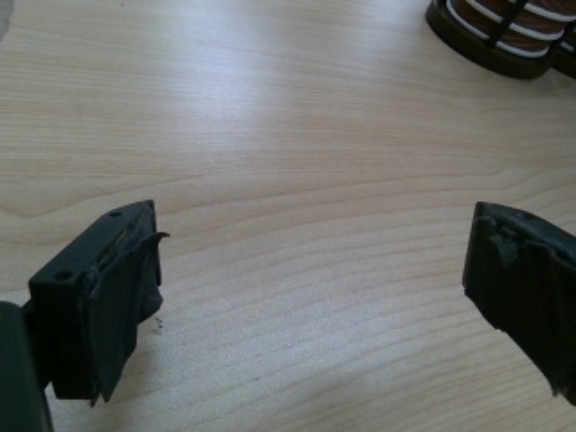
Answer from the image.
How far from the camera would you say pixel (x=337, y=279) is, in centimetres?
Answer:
13.9 centimetres.
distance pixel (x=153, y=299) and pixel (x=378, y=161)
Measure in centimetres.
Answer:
12.3 centimetres.
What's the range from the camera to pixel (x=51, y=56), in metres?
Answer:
0.165 metres.
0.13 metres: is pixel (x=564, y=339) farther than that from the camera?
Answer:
No.
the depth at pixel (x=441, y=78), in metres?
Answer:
0.263 metres.
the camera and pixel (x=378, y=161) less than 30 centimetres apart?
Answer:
Yes.
